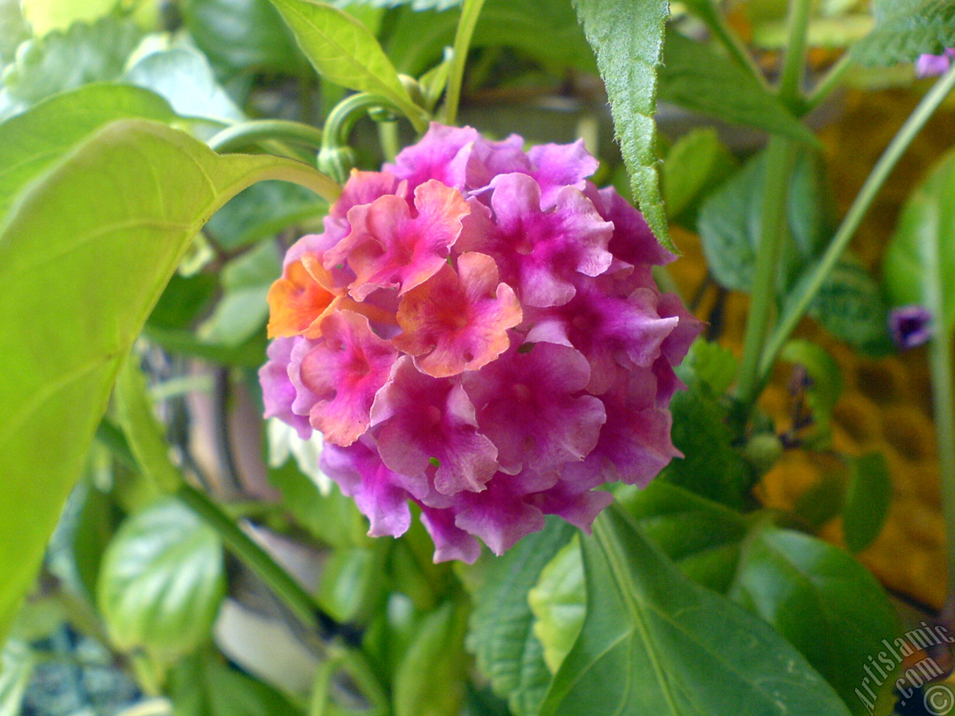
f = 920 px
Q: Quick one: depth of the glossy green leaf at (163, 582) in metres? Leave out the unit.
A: 0.189
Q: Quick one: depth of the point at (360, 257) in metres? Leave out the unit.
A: 0.097
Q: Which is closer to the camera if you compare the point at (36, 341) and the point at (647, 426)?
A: point at (36, 341)
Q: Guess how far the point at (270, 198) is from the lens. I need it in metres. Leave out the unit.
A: 0.165
